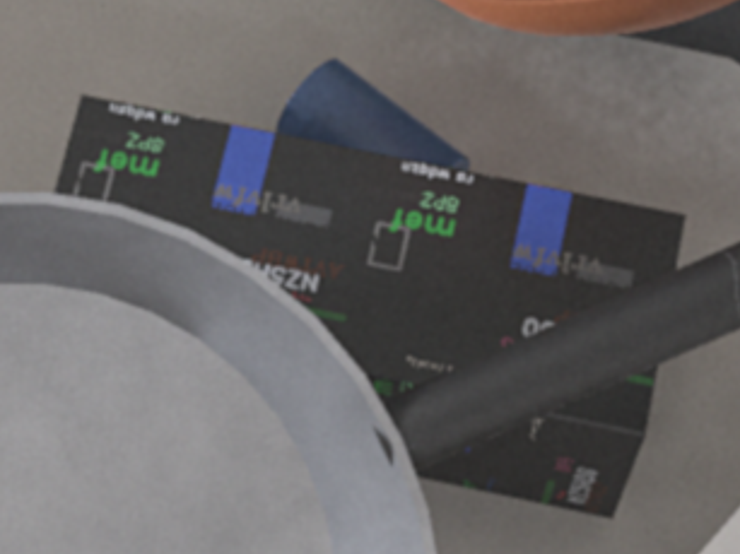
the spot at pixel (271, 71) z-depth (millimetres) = 918
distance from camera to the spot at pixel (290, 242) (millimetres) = 810
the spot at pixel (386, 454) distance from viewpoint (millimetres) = 751
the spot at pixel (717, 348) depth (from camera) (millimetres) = 883
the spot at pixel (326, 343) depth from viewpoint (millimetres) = 747
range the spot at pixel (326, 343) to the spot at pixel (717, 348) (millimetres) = 184
